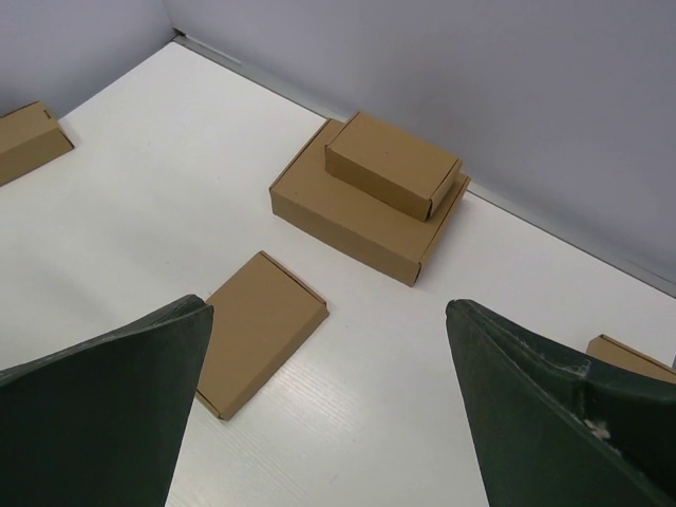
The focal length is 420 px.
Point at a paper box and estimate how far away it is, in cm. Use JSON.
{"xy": [395, 243], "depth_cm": 59.4}
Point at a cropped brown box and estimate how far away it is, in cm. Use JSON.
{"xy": [606, 349], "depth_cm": 54.9}
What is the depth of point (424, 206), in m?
0.58
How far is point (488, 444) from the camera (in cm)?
11.1
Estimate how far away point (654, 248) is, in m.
0.63
